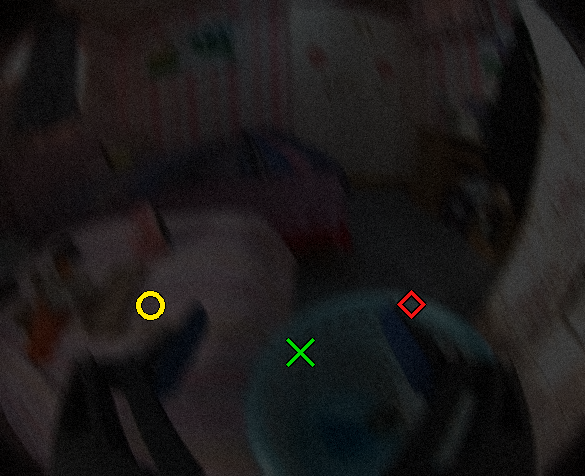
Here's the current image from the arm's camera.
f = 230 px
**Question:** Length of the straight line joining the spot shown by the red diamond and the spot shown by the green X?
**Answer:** 5.6 inches

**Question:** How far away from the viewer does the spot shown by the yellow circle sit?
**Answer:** 9.6 inches

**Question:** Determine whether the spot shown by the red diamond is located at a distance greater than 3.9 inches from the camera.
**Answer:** yes

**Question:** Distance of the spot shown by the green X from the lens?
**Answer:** 8.8 inches

